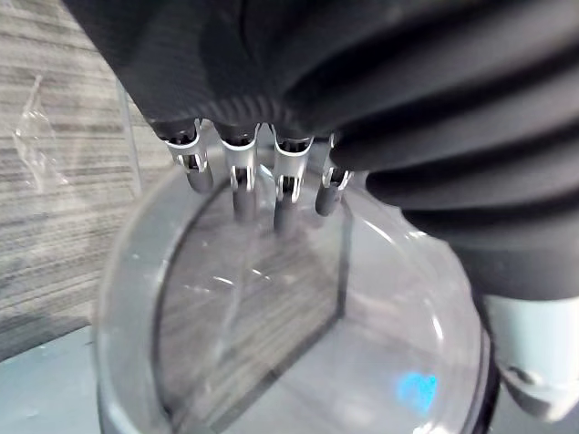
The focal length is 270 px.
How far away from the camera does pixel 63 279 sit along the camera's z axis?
51.9 centimetres

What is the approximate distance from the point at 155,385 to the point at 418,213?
171 millimetres

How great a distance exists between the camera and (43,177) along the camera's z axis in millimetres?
470

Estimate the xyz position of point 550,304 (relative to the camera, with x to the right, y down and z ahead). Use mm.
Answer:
(78, 26, 79)

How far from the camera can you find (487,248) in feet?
0.220

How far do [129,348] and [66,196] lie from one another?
47.3 centimetres

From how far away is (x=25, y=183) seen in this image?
0.456 metres

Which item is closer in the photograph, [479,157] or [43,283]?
[479,157]

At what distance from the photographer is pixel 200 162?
156 mm

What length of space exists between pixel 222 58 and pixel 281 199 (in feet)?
0.415

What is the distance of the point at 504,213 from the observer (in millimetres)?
59

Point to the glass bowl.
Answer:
[298,345]

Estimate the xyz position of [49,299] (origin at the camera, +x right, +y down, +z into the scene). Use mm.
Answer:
(-440, 152, 508)

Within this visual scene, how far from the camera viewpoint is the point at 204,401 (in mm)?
206

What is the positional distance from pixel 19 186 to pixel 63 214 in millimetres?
75

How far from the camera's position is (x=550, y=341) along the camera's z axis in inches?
3.42

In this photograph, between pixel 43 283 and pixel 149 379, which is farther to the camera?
pixel 43 283

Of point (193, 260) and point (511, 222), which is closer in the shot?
point (511, 222)
